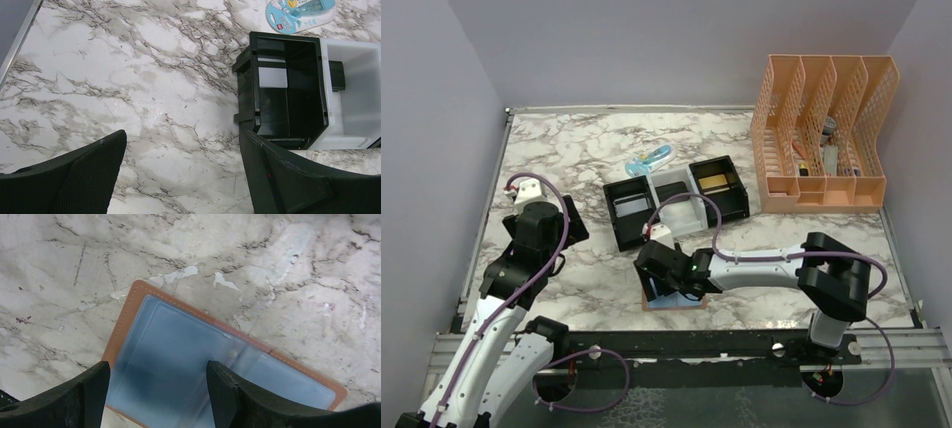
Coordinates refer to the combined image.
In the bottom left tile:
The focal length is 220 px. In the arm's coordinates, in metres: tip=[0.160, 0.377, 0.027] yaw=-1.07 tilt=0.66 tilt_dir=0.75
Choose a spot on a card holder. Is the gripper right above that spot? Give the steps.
Card holder: pixel (180, 336)
Where the gripper would land: (163, 358)
Gap right in the picture ≈ 0.013 m
Gap up in the picture ≈ 0.017 m
Picture right, in the arm's axes = (cos(yaw), sin(yaw)) = (cos(-1.07), sin(-1.07)) = (0.480, -0.877)
Picture up, in the arm's axes = (-sin(yaw), cos(yaw)) = (0.877, 0.480)
Move = gap right × picture right + gap up × picture up = 0.013 × (0.480, -0.877) + 0.017 × (0.877, 0.480) = (0.021, -0.003) m
Goal = tip + move = (0.160, 0.377) + (0.021, -0.003) = (0.181, 0.374) m
Length of the move = √(0.021² + (-0.003)²) = 0.021 m
Lined up (within 0.02 m)? 0.021 ≥ 0.02, so no
